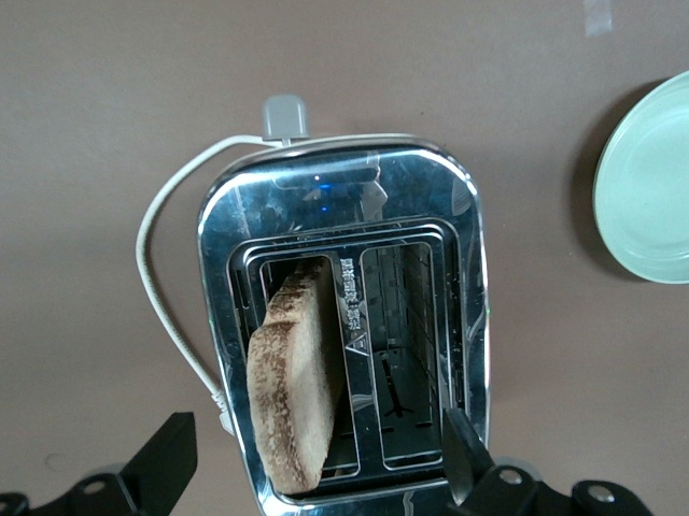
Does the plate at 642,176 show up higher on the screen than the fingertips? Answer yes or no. Yes.
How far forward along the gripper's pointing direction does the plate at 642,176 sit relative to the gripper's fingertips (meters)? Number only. 0.24
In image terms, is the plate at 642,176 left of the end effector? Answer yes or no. No.
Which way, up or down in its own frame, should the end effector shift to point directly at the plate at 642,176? up
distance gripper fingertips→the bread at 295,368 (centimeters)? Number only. 4
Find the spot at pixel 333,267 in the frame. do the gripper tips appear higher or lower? Lower.
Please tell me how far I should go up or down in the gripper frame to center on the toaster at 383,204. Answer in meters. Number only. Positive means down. -0.09
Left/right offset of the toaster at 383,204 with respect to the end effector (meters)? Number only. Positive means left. -0.03
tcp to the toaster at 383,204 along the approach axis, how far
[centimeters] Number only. 5
